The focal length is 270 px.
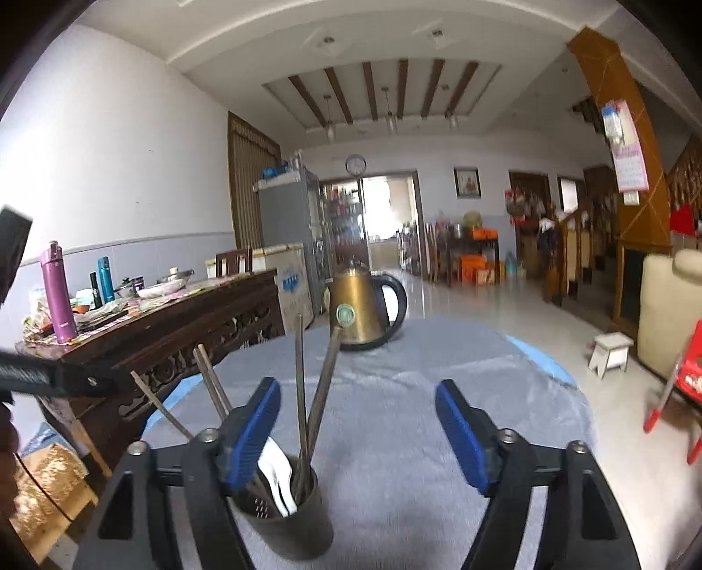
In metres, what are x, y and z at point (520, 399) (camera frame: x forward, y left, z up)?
(0.383, -0.284, -0.154)

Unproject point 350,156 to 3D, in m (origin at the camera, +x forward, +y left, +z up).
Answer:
(4.210, 0.082, 2.696)

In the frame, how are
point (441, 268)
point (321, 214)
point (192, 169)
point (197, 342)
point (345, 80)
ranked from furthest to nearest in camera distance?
point (441, 268) → point (321, 214) → point (345, 80) → point (192, 169) → point (197, 342)

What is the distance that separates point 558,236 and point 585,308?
884 mm

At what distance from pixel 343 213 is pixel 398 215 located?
3.208 ft

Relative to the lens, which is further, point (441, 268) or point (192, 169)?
point (441, 268)

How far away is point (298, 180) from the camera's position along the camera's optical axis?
2801 millimetres

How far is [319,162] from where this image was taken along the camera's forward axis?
429.0 cm

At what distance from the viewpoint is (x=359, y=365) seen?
0.604m

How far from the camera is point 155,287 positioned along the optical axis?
30.10 inches

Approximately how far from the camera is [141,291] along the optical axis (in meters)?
0.757

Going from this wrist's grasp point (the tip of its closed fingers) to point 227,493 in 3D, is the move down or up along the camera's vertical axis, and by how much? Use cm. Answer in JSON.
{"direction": "down", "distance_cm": 1.9}

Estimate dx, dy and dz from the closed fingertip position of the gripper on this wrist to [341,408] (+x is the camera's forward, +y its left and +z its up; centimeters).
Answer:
(31.8, 2.6, -13.5)

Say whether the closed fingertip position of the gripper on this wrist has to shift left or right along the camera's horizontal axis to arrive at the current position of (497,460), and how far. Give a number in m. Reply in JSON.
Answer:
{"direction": "right", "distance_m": 0.044}

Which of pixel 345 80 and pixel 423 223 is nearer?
pixel 345 80

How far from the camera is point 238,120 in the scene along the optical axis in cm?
233.8

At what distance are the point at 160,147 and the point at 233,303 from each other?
1.648m

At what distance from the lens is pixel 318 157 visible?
4.252 metres

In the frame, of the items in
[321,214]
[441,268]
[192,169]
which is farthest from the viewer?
[441,268]

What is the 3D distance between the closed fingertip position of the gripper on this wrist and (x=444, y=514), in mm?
227

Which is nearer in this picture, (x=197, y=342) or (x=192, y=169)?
(x=197, y=342)

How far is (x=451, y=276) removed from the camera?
13.736 feet

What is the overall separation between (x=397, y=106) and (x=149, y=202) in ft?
10.971

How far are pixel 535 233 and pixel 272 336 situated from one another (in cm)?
476.2

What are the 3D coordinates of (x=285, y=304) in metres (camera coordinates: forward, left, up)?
(2.236, 0.588, 0.046)

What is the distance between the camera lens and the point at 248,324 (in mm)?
917

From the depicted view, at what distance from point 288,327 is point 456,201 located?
366.1 centimetres
